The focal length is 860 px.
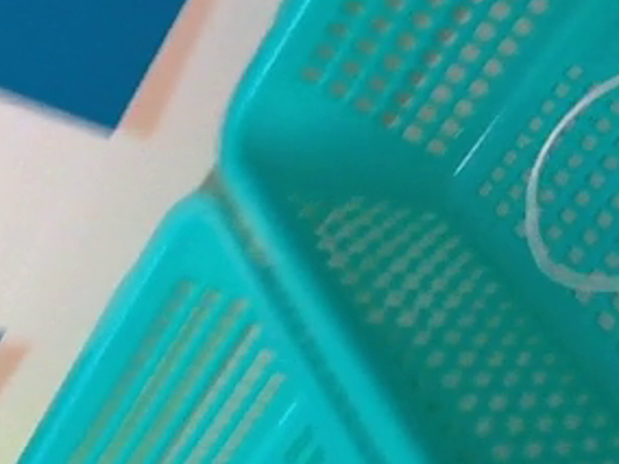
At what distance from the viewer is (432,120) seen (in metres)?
0.382

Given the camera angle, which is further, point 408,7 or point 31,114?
point 31,114

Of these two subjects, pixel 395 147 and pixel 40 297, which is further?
pixel 40 297

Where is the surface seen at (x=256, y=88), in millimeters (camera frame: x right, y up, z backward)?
(-21, 58, -360)

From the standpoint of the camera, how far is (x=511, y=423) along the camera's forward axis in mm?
267

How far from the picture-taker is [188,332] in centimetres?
41.1

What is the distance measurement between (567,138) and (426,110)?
2.49 inches

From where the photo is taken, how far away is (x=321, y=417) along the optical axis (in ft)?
0.898

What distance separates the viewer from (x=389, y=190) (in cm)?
38.1

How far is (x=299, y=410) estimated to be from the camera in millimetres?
436

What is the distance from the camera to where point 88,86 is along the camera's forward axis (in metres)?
0.384

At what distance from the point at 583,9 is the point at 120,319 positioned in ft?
0.807

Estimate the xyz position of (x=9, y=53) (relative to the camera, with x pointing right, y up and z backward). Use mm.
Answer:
(-120, 71, -363)

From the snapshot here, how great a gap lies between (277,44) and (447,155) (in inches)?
3.63

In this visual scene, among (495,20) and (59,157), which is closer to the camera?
(495,20)

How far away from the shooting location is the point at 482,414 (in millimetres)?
266

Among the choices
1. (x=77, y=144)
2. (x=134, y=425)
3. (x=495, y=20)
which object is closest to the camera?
(x=495, y=20)

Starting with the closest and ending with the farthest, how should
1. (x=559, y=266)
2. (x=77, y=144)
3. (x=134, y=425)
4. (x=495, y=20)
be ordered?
(x=559, y=266), (x=495, y=20), (x=77, y=144), (x=134, y=425)

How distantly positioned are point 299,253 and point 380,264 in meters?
0.034

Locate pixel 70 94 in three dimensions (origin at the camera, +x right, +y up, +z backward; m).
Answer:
(-0.102, 0.058, -0.383)

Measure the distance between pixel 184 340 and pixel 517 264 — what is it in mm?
163

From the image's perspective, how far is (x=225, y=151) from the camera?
0.362 m

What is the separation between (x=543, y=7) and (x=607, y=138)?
0.066 m
